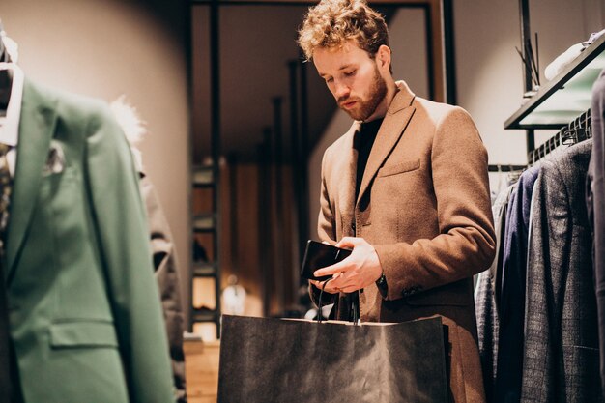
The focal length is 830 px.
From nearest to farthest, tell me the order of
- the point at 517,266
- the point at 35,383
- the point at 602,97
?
the point at 35,383, the point at 602,97, the point at 517,266

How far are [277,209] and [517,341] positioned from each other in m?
8.91

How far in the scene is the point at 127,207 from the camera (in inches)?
56.1

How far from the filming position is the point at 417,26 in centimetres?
541

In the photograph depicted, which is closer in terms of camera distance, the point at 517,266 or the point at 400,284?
the point at 400,284

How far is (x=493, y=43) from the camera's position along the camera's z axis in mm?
3859

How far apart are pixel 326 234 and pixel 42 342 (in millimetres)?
1025

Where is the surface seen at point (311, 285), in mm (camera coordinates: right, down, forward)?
(23, 211, 2080)

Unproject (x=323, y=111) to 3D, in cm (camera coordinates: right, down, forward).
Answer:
(22, -97, 895)

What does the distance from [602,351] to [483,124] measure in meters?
2.54

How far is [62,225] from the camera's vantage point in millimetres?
1396

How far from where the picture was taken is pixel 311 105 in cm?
880

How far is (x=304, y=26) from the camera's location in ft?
7.00

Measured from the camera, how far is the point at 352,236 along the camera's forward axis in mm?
2025

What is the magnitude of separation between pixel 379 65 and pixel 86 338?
1.09 metres

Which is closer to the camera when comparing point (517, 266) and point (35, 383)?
point (35, 383)

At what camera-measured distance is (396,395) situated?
172 cm

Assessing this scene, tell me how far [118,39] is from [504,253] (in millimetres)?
2997

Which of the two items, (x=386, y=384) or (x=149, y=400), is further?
(x=386, y=384)

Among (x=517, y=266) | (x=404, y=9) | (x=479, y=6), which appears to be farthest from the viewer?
(x=404, y=9)

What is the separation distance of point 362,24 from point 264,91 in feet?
21.2

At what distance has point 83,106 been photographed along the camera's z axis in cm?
147

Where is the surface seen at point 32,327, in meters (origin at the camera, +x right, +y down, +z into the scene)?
(-0.43, 0.20, 1.32)
